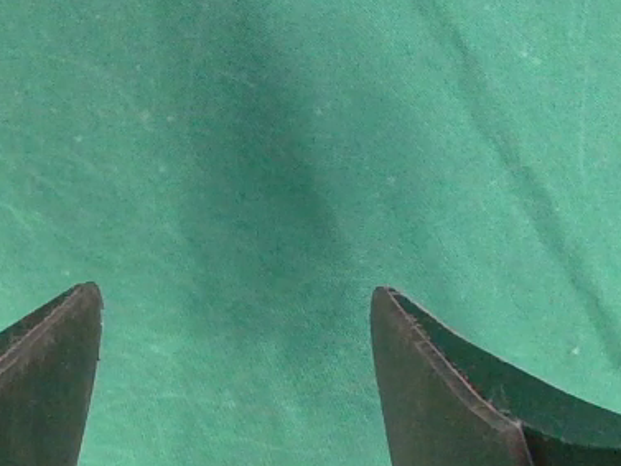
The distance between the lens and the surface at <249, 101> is 18.9 cm.
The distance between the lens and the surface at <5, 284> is 20.0 cm.
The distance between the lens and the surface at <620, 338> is 21.4 cm.
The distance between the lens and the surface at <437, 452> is 9.5 cm.
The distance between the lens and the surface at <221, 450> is 21.8 cm.
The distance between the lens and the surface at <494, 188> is 20.0 cm.
